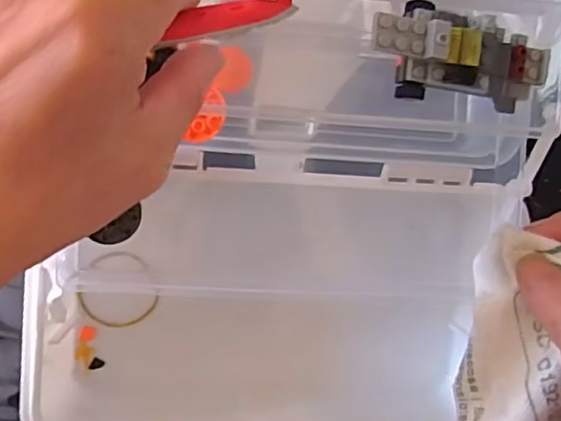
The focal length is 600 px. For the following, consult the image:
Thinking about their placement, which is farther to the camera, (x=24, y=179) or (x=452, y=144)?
(x=452, y=144)

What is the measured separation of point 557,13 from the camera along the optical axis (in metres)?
0.278

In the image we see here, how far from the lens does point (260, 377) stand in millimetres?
395

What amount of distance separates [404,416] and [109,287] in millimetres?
202

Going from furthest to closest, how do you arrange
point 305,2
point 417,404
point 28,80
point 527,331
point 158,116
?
1. point 305,2
2. point 417,404
3. point 527,331
4. point 158,116
5. point 28,80

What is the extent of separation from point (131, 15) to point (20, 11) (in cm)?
3.1

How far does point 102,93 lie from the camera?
17.6cm

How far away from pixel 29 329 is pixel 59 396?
8.5cm

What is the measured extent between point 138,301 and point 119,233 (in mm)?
94

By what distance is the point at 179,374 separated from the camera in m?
0.382

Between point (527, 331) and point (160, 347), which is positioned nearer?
point (527, 331)

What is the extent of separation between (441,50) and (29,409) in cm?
27.0

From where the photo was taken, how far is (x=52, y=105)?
169mm

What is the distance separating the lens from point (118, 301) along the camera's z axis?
0.384 metres

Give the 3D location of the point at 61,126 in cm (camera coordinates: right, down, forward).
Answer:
(-6.3, -2.4, 17.3)

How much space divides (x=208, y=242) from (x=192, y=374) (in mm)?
84

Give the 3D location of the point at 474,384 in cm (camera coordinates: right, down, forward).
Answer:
(9.6, 8.6, 29.8)

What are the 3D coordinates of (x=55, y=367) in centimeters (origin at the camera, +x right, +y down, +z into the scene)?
(-14.1, 9.8, 37.9)

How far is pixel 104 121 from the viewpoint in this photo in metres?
0.181

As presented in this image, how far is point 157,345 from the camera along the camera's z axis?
38.7cm

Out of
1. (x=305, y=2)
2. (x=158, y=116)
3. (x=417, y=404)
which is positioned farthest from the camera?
(x=305, y=2)

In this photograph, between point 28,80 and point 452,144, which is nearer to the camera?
point 28,80

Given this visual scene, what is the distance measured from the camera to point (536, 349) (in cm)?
28.4
